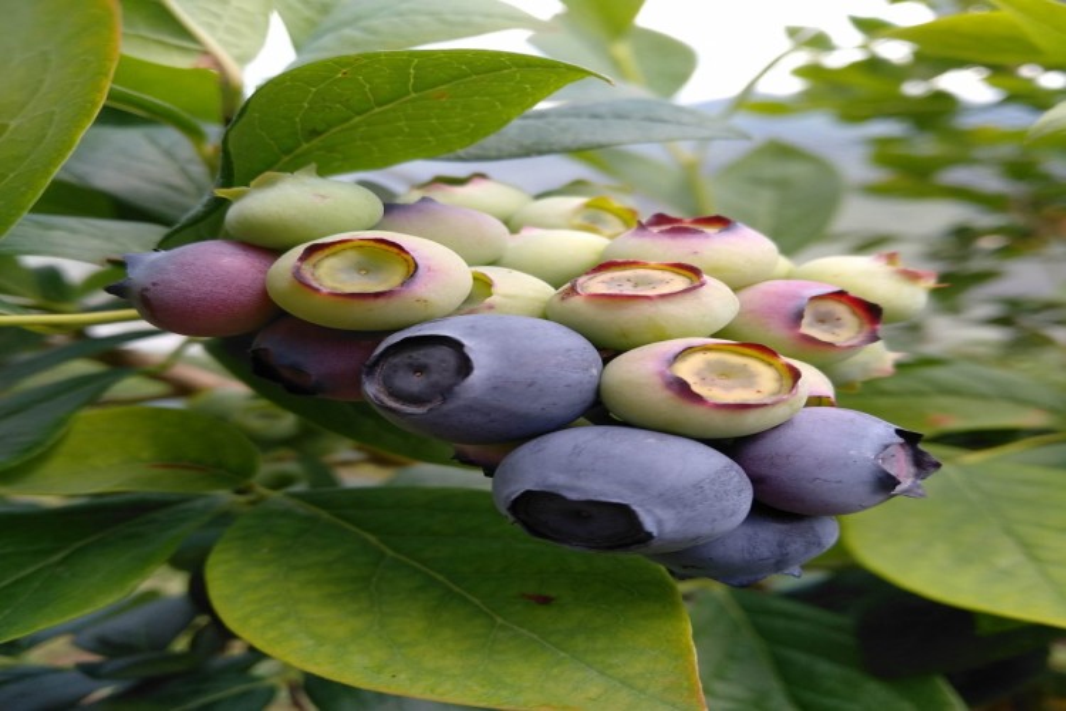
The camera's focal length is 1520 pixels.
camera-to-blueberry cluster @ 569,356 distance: 4.0 in
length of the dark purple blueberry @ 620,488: 0.7 in
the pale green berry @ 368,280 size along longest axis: 0.6 in
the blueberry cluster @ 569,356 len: 2.3 in
